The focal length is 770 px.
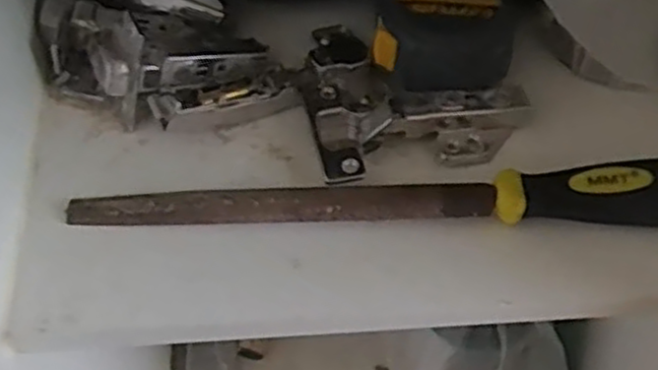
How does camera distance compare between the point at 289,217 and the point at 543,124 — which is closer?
the point at 289,217

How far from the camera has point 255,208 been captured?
1.182 feet

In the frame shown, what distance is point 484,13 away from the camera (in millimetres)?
399

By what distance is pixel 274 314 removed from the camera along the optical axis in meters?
0.341

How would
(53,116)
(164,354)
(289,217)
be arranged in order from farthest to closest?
(164,354)
(53,116)
(289,217)

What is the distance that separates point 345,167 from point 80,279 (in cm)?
13.3

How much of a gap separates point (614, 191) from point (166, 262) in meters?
0.209

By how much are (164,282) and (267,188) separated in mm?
66

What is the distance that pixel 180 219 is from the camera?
0.360 metres

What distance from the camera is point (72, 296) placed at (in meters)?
0.338

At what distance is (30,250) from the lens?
35.6cm

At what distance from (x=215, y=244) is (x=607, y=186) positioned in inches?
7.22

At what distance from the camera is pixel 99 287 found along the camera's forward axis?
341 mm

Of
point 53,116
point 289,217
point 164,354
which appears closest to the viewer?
point 289,217

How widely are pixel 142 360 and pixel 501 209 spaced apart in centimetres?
47.8

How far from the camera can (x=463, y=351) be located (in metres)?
0.591

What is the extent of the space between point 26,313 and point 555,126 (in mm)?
276

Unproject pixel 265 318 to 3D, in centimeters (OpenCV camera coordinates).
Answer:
(-2.8, 5.9, 34.0)

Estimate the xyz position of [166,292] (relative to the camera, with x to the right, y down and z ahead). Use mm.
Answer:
(-72, 48, 341)

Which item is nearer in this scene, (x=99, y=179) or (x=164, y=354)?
(x=99, y=179)

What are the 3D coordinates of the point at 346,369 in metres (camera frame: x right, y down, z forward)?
(0.018, 0.190, 0.782)

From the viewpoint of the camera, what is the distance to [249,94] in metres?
0.394
